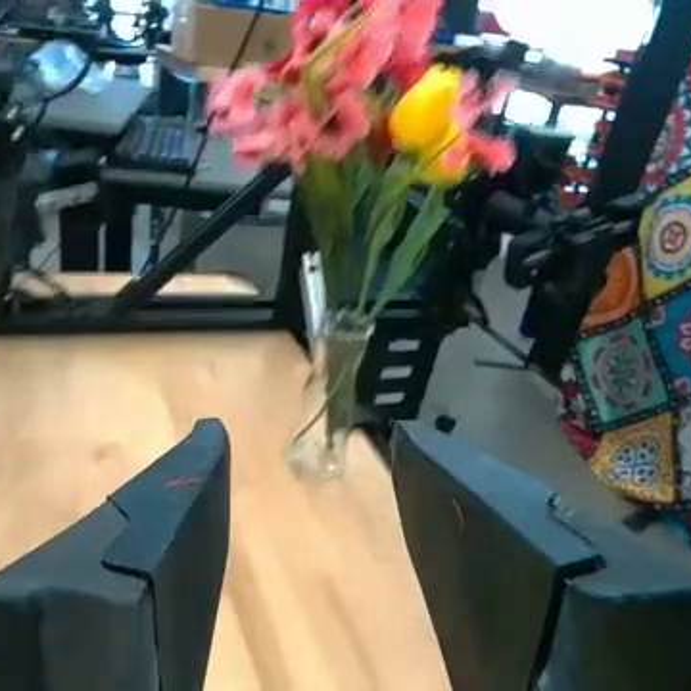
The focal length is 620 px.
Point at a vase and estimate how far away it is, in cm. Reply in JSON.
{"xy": [319, 442], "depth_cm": 56.1}
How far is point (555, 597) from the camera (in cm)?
6.1
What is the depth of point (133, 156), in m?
1.180
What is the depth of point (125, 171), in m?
1.172
